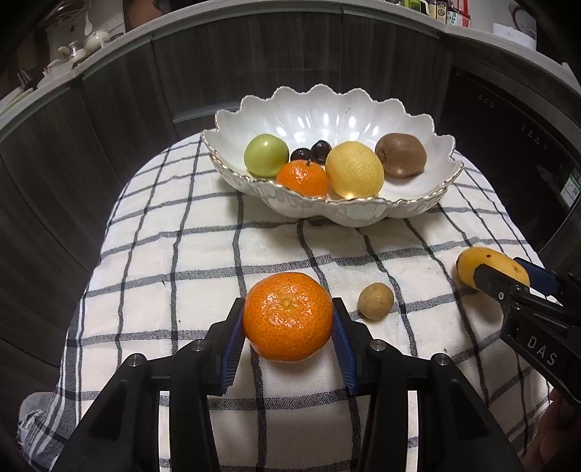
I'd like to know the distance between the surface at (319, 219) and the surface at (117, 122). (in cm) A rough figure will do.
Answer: Straight line: 91cm.
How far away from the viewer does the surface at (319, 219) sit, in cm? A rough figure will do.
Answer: Close to 21cm.
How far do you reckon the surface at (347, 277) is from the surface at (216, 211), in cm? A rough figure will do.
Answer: Looks like 15cm.
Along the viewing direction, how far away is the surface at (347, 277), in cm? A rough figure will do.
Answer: Roughly 17cm from the viewpoint.
